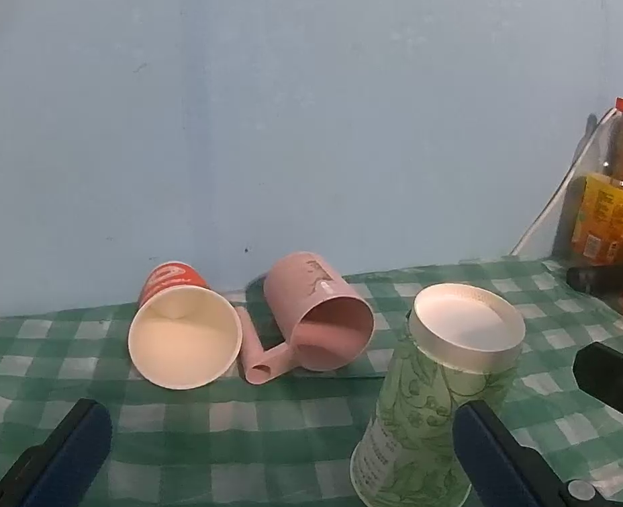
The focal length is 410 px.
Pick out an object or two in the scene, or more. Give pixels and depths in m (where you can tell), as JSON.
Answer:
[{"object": "red paper cup", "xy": [182, 333], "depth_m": 0.361}, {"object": "green patterned paper cup", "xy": [431, 413], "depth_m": 0.183}, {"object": "pink handled cup", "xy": [317, 319]}]

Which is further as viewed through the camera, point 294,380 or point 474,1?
point 474,1

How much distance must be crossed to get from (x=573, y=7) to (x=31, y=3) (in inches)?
25.59

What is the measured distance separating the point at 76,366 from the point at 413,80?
44.0 centimetres

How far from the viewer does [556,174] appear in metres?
0.524

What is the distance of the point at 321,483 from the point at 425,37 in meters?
0.427

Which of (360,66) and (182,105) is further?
(360,66)

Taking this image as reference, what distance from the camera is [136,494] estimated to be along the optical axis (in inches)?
8.46

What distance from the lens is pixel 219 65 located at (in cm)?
35.1

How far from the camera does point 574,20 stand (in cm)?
42.4

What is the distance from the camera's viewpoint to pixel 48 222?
1.171 feet

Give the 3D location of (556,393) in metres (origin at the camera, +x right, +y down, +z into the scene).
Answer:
(0.231, 0.124, 0.319)

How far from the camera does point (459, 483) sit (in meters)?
0.202

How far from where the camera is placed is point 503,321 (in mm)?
192

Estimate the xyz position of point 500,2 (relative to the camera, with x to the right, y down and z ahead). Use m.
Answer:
(0.230, -0.302, 0.391)

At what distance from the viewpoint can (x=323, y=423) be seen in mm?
290

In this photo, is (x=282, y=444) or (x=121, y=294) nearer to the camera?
(x=282, y=444)

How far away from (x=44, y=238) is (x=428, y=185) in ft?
1.414
